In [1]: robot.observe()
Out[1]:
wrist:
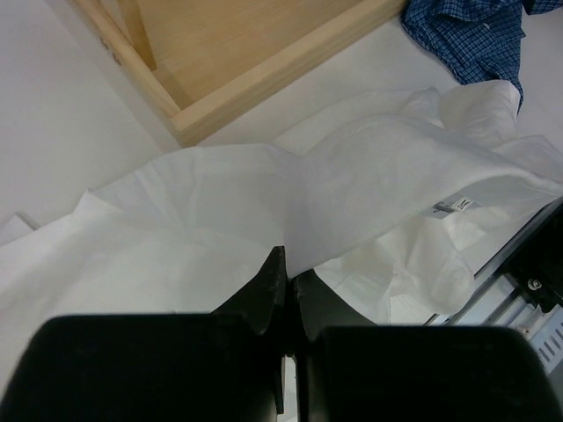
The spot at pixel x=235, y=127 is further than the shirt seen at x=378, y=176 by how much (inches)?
10.1 inches.
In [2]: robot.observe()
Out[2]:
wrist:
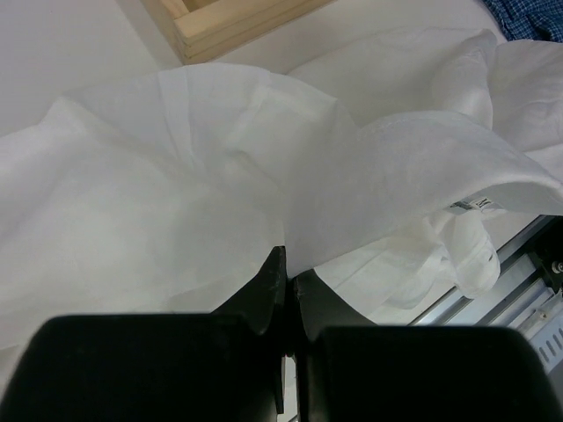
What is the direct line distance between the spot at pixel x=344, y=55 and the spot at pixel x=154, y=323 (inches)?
Around 13.3 inches, point to point.
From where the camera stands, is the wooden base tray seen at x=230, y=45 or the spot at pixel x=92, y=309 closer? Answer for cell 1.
The spot at pixel x=92, y=309.
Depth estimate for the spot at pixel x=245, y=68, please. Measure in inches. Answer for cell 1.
Around 15.3 inches.
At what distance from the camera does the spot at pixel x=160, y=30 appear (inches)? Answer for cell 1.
The camera is 15.0 inches from the spot at pixel x=160, y=30.
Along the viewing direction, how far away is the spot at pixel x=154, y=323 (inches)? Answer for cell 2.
1.4 inches, roughly.
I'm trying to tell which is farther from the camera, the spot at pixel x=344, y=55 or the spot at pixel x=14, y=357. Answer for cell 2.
The spot at pixel x=344, y=55 is more distant.
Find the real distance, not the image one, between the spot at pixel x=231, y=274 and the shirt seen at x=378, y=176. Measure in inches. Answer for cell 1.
roughly 9.9 inches
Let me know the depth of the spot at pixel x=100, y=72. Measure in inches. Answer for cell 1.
14.3 inches or so.
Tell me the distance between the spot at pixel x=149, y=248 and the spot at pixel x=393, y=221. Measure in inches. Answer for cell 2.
Roughly 8.7 inches.
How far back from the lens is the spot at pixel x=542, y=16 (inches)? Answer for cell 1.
It's roughly 19.3 inches from the lens.
